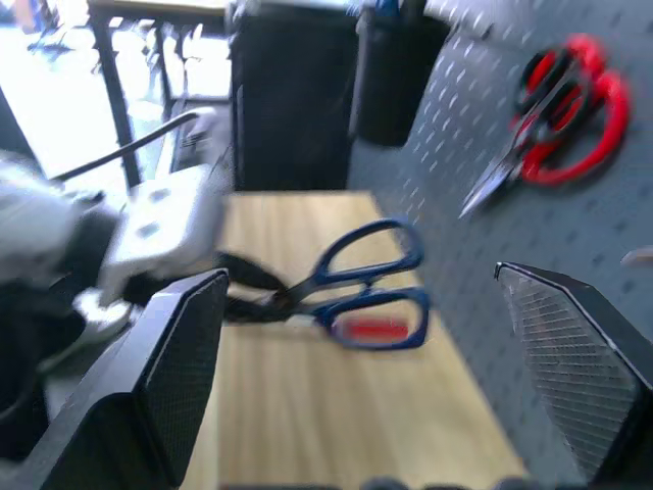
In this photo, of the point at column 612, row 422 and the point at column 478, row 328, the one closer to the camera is the point at column 612, row 422.
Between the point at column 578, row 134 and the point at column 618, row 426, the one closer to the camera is the point at column 618, row 426.
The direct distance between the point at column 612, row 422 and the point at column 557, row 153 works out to 9.5 inches.
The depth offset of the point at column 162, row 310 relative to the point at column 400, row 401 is -10.7 inches.
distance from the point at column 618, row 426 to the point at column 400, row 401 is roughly 11.9 inches
